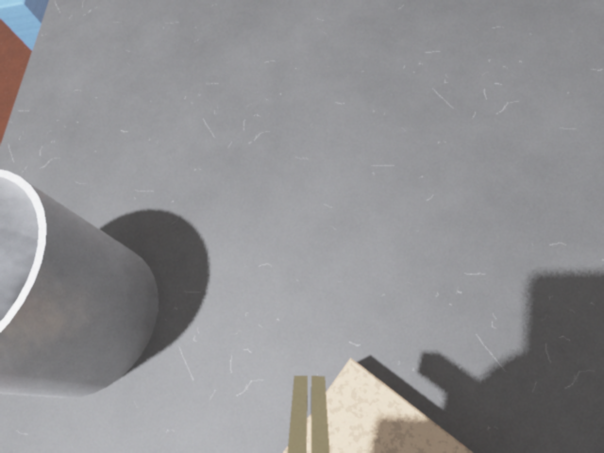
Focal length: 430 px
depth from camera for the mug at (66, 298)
It's about 178mm away.
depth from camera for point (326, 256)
It's about 243mm away.
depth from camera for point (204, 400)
It's about 222mm away.
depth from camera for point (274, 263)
It's about 247mm away.
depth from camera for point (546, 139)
It's about 248mm away.
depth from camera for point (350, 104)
It's about 283mm away.
